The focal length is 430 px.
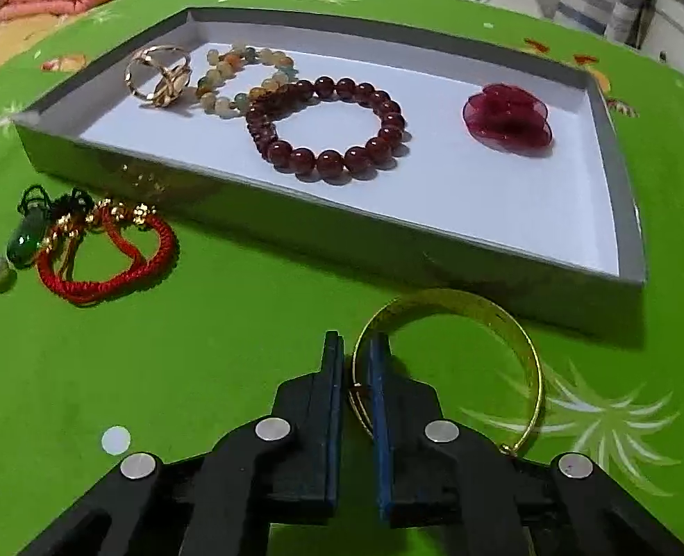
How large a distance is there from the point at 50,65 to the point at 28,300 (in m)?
0.28

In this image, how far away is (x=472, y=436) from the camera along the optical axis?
7.6 centimetres

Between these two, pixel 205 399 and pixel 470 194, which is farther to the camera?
pixel 470 194

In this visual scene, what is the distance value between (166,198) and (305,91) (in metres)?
0.10

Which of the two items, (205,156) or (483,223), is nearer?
(483,223)

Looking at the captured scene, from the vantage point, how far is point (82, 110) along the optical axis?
0.21 metres

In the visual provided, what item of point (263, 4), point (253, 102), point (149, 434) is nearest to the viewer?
point (149, 434)

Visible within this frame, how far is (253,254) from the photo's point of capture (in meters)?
0.16

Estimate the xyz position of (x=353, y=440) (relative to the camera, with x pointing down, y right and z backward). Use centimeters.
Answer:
(4.7, 0.3, -11.7)

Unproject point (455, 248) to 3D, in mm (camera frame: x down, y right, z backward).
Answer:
(-9, 34, -125)

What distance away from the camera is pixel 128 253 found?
0.15 metres

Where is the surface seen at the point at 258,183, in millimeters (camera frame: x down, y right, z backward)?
(-30, -27, -135)

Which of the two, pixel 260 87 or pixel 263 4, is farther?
pixel 263 4

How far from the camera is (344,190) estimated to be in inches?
7.00

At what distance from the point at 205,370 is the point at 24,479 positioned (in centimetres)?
7.6

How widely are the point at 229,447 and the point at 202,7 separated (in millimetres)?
309

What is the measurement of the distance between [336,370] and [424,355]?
41 mm

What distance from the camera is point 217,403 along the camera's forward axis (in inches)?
4.82

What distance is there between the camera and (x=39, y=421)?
112mm

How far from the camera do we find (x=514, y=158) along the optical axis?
0.640 ft

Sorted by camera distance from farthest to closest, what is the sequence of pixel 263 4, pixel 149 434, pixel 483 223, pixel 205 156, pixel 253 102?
1. pixel 263 4
2. pixel 253 102
3. pixel 205 156
4. pixel 483 223
5. pixel 149 434

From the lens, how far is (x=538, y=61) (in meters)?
0.22

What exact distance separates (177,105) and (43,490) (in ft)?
0.68
